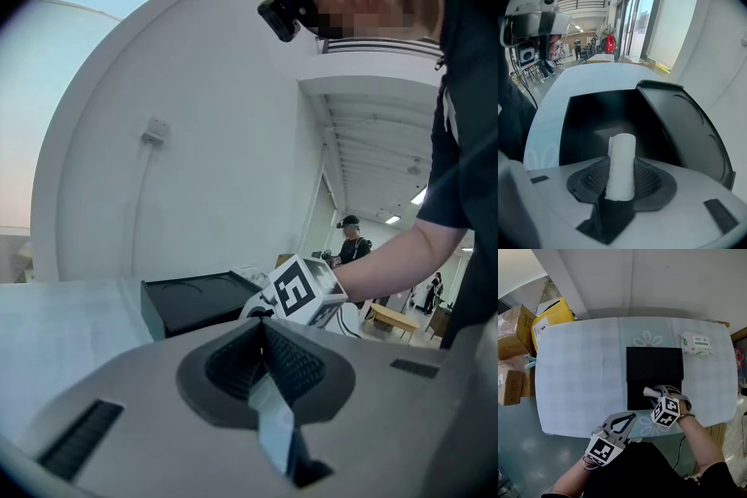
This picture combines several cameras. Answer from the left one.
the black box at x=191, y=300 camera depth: 0.264 m
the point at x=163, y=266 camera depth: 0.626 m
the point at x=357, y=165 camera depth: 2.110 m
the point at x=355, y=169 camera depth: 2.245 m
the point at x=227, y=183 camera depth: 0.760 m
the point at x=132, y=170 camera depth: 0.412 m
